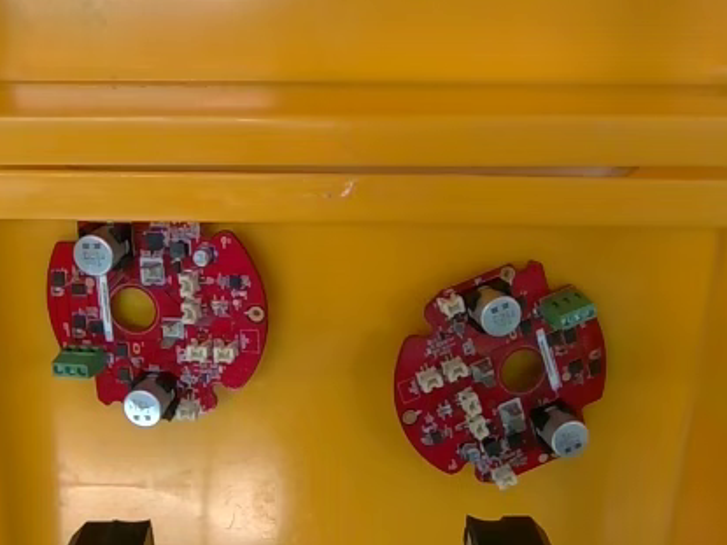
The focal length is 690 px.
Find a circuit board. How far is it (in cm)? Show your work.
Position in the image: (454, 395)
Opposite edges: (433, 463), (558, 289)
Span in the image = sqrt((558 - 433)^2 + (463 - 289)^2) = 214 px
Actual span: about 8.7 cm
Distance = focal length * actual span / span in the image = 690 * 8.7 / 214 = 28.1 cm
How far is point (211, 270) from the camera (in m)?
0.264
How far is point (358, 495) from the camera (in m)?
0.303
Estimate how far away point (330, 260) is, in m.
0.276
